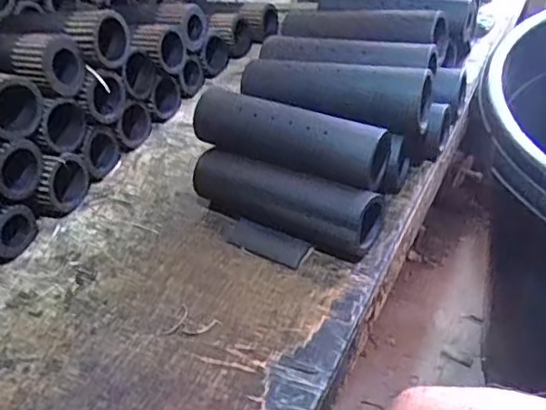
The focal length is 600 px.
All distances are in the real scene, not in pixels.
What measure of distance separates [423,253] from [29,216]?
77.4cm

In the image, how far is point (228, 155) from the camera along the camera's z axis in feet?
1.852

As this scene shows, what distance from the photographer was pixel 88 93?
0.611m

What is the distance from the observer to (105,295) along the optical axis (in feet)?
1.723

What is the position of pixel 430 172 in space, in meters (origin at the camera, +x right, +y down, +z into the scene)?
(0.155, -0.032, 0.585)

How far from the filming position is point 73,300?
0.526 m

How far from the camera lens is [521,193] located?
1.841 feet

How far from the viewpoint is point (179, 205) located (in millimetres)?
601

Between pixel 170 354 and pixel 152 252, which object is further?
pixel 152 252

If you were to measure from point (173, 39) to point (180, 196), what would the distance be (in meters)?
0.207

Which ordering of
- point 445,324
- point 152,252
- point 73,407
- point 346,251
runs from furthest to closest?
point 445,324 → point 152,252 → point 346,251 → point 73,407

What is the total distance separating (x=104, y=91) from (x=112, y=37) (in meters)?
0.056

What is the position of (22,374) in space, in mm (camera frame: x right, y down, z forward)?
(-196, 133, 475)

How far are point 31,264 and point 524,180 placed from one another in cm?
47.2

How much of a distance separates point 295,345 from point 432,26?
1.201 ft

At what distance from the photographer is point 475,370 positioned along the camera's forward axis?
3.226 ft

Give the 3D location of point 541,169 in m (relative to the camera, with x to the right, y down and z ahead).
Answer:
(0.250, -0.033, 0.549)

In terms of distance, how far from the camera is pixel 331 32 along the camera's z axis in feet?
2.245

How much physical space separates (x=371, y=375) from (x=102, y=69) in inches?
26.00

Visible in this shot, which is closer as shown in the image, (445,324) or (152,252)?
(152,252)

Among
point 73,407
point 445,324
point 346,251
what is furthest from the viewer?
point 445,324

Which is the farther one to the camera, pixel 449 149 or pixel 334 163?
pixel 449 149

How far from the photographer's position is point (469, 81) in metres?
0.677
